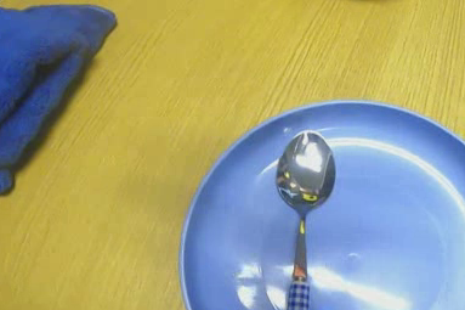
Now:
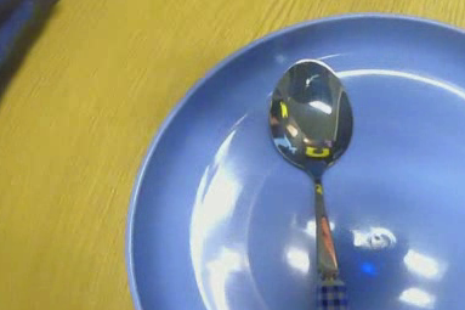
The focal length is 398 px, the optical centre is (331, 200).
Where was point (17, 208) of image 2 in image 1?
[64, 230]
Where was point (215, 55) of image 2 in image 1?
[233, 122]
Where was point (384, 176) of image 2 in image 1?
[355, 217]
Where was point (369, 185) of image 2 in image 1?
[345, 223]
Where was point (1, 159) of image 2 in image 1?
[47, 188]
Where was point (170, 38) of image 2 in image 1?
[197, 104]
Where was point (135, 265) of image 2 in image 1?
[184, 273]
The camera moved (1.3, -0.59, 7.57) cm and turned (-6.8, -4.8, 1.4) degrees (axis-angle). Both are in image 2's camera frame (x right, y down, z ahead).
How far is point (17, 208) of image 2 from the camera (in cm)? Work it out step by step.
Same point in image 1: (64, 230)
Lens distortion: too large to triangulate
Estimated depth ≈ 17.9 cm
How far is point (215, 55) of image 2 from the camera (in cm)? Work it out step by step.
Same point in image 1: (233, 122)
Lens distortion: too large to triangulate
Estimated depth ≈ 19.4 cm
